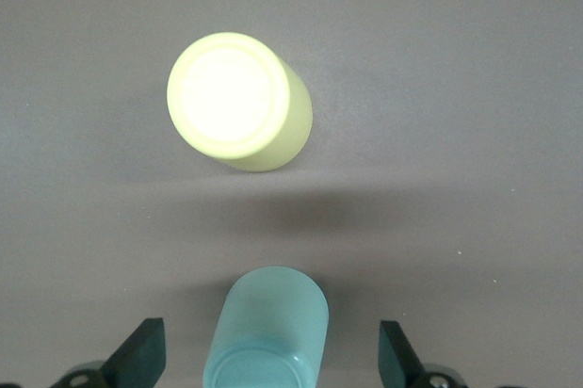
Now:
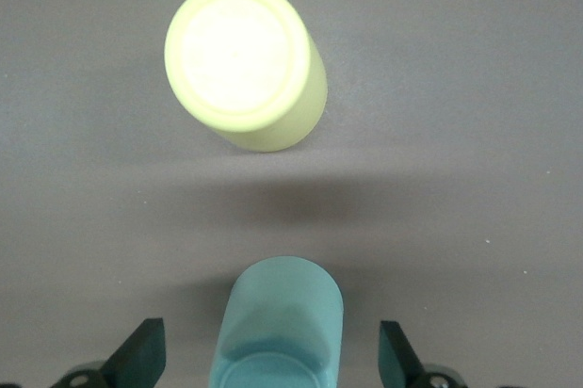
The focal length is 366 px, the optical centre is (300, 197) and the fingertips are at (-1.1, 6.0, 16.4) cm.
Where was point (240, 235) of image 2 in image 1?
[235, 246]
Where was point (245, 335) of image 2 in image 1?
[235, 335]
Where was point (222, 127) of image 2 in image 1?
[215, 155]
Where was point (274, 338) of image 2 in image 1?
[261, 338]
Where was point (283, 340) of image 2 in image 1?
[269, 340]
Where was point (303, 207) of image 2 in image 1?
[292, 221]
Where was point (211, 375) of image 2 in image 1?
[205, 371]
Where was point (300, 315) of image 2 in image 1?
[286, 318]
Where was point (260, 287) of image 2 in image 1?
[251, 294]
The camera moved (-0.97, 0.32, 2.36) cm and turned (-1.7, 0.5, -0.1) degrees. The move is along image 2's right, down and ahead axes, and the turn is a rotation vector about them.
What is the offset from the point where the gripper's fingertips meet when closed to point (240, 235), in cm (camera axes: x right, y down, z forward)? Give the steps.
Match in image 1: (235, 246)
Lens distortion: small
Without the rotation = (235, 246) rotated by (1.7, -0.5, 0.1) degrees = (232, 235)
Shift in x = 232 − 240 = -8 px, too small to triangulate
Estimated depth ≈ 23.1 cm
Right of the camera = (x − centre x) × depth / focal length = (240 − 300) × 23.1 / 366 = -3.8 cm
Down from the camera = (y − centre y) × depth / focal length = (235 − 197) × 23.1 / 366 = 2.4 cm
From the fingertips = (right, down, depth) − fingertips = (-3.8, 2.4, 23.1) − (-1.1, 6.0, 16.4) = (-2.7, -3.6, 6.7) cm
Between the fingers? no
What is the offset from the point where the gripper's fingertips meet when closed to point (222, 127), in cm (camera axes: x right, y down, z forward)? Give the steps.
Match in image 1: (215, 155)
Lens distortion: small
Without the rotation = (215, 155) rotated by (1.7, -0.5, 0.1) degrees = (211, 144)
Shift in y = 144 − 127 = 17 px
Pixels from centre = 144 − 197 = -53 px
Depth = (focal length × move down − pixels from centre × move ahead) / shift = (366 × 0.32 − (-53) × 2.36) / 17 = (117.12 − (-125.08)) / 17 = 242.2 / 17 = 14.2 cm
Right of the camera = (x − centre x) × depth / focal length = (222 − 300) × 14.2 / 366 = -3.0 cm
Down from the camera = (y − centre y) × depth / focal length = (127 − 197) × 14.2 / 366 = -2.7 cm
From the fingertips = (right, down, depth) − fingertips = (-3.0, -2.7, 14.2) − (-1.1, 6.0, 16.4) = (-1.9, -8.7, -2.2) cm
Between the fingers? no
